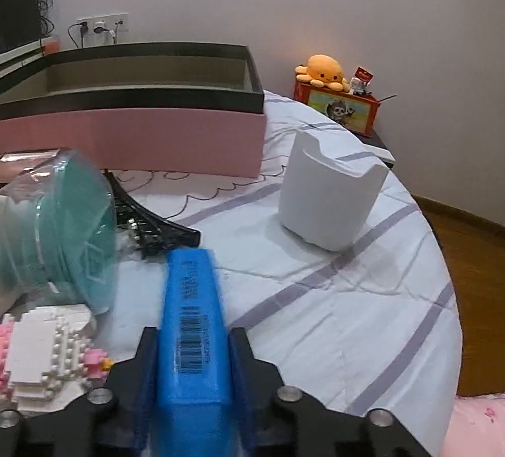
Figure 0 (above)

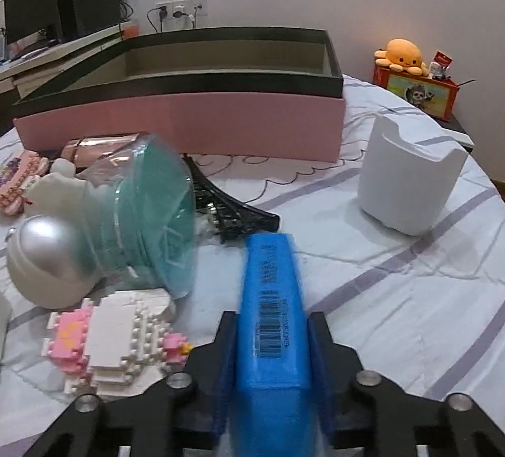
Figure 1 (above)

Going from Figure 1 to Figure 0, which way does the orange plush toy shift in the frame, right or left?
left
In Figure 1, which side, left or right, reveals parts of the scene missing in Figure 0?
left
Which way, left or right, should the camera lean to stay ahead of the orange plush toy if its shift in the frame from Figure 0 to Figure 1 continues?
right
